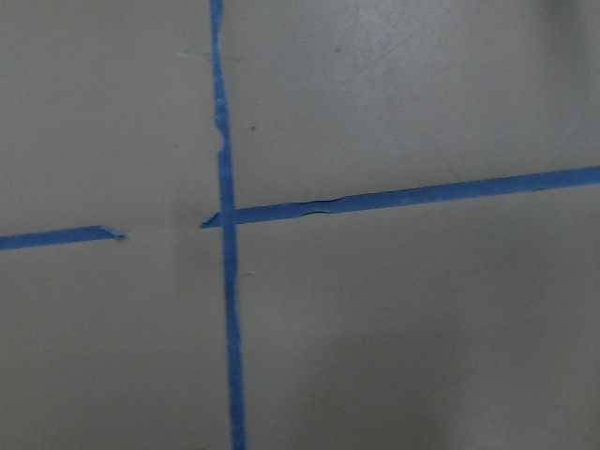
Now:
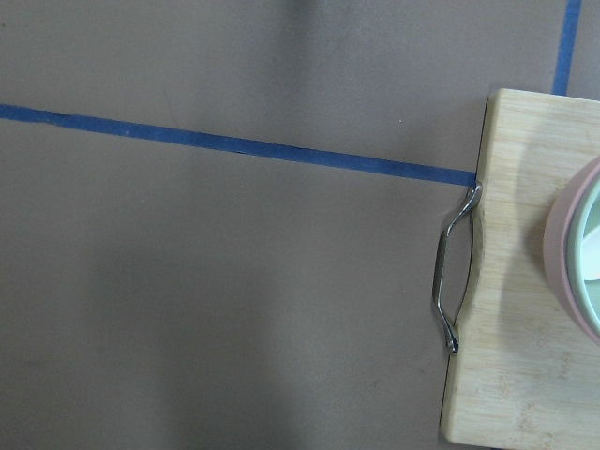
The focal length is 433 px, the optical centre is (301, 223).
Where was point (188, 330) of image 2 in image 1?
[541, 417]
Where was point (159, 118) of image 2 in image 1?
[437, 176]
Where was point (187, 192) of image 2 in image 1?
[491, 250]
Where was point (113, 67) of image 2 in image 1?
[373, 137]
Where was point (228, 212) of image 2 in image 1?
[548, 261]
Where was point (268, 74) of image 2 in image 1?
[548, 96]
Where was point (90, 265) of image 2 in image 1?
[400, 361]
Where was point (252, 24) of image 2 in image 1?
[513, 51]
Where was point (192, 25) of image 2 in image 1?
[447, 71]
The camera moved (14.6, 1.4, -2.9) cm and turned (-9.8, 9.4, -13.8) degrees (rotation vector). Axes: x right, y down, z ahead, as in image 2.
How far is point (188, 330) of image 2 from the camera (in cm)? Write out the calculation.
In image 1: (541, 417)
Lens distortion: small
Corrected for the turn = (541, 417) rotated by (9.8, -9.4, 13.8) degrees = (407, 362)
Parallax in x = 407 - 188 = 219 px
Pixels from centre = 407 - 301 = 106 px
Depth = (focal length × move right - pixels from centre × move ahead) / parallax = (433 × 14.6 - 106 × (-2.9)) / 219 = (6321.8 - (-307.4)) / 219 = 6629.2 / 219 = 30.3 cm
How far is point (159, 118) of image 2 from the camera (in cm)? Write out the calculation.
In image 1: (437, 176)
Lens distortion: small
Corrected for the turn = (437, 176) rotated by (9.8, -9.4, 13.8) degrees = (381, 128)
Parallax in x = 381 - 159 = 222 px
Pixels from centre = 381 - 301 = 80 px
Depth = (focal length × move right - pixels from centre × move ahead) / parallax = (433 × 14.6 - 80 × (-2.9)) / 222 = (6321.8 - (-232)) / 222 = 6553.8 / 222 = 29.5 cm
